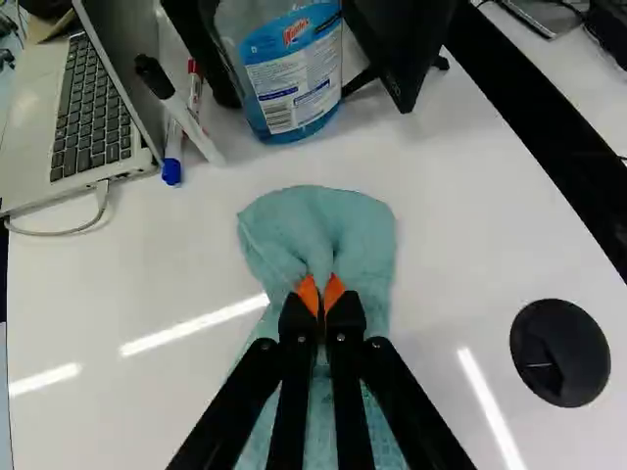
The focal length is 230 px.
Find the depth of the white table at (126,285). Around 237 mm.
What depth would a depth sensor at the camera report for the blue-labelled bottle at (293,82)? Around 210 mm.
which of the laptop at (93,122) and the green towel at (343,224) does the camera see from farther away The laptop.
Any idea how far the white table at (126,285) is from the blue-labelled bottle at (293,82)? Around 258 mm.
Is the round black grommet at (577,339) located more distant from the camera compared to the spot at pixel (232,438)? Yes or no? Yes.
